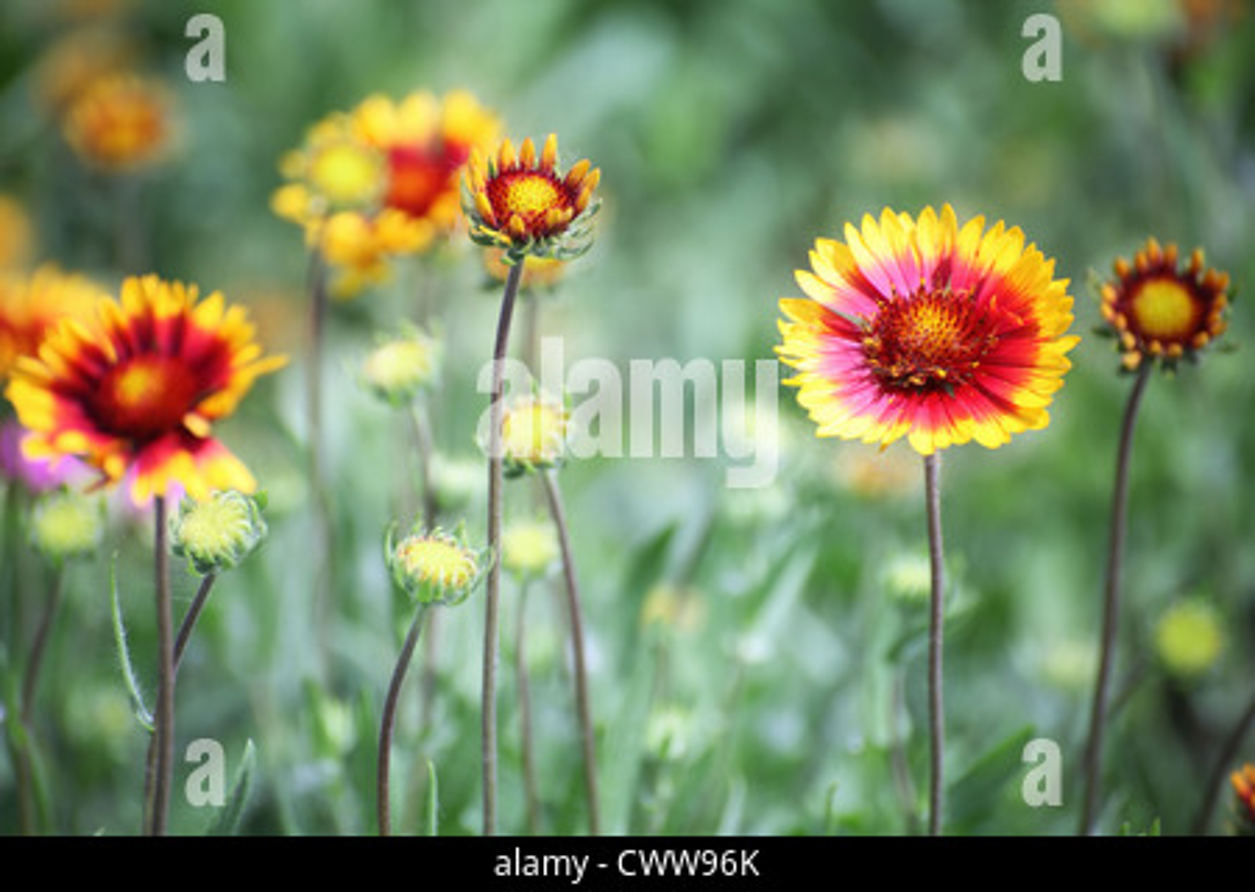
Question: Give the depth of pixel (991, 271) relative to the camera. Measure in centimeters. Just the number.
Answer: 40.8

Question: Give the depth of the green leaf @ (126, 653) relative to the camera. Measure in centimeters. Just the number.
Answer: 41.0

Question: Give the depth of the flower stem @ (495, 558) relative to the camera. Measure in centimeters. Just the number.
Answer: 41.1

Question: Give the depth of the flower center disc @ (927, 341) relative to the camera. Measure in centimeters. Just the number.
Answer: 40.8

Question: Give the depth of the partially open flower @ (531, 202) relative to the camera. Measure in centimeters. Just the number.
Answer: 39.5

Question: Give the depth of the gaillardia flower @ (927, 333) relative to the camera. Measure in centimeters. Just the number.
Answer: 40.8

